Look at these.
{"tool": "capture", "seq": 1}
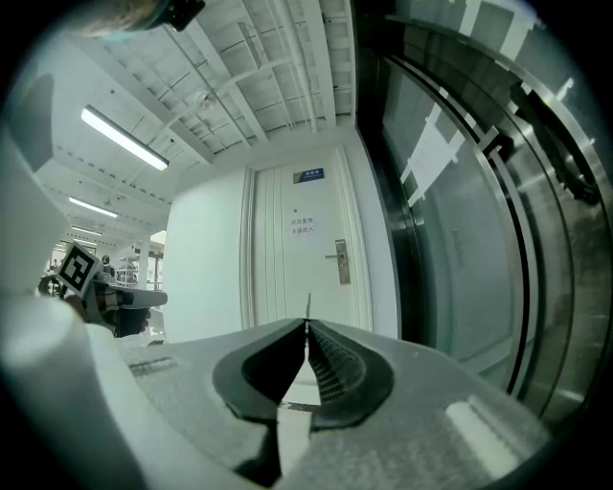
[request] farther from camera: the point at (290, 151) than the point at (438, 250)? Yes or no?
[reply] yes
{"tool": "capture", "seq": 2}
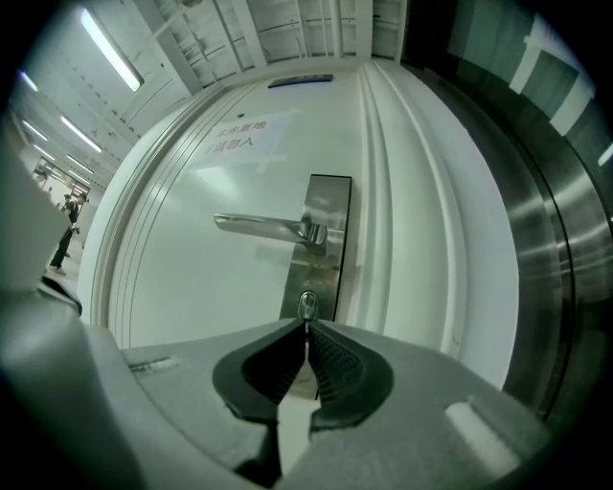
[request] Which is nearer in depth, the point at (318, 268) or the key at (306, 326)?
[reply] the key at (306, 326)
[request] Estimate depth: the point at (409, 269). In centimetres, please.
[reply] roughly 12.2 cm
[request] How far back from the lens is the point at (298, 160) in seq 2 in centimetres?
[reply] roughly 24.2 cm
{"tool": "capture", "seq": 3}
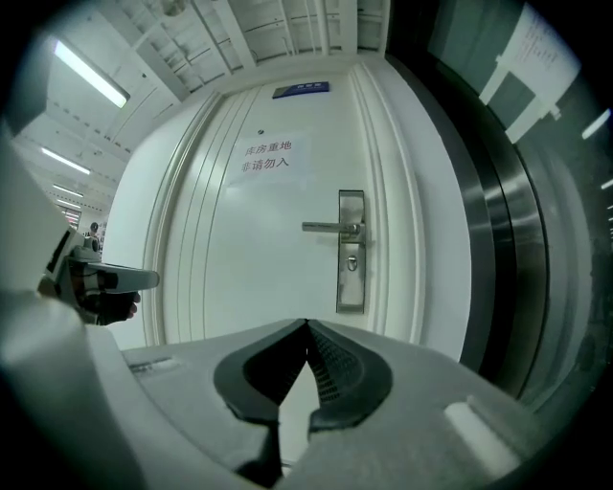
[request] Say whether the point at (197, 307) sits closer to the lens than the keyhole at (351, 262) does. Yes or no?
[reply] no
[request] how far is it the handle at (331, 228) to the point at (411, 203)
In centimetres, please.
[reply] roughly 20.2 cm
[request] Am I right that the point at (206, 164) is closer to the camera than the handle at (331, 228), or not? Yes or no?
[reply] no
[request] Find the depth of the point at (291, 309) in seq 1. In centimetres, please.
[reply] roughly 102.1 cm
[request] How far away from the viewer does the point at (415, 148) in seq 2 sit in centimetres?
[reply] roughly 15.3 cm
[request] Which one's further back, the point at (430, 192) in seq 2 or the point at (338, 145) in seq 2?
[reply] the point at (338, 145) in seq 2
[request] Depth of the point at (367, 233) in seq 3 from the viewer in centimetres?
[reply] roughly 34.0 cm
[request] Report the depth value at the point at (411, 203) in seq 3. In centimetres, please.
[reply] roughly 28.8 cm
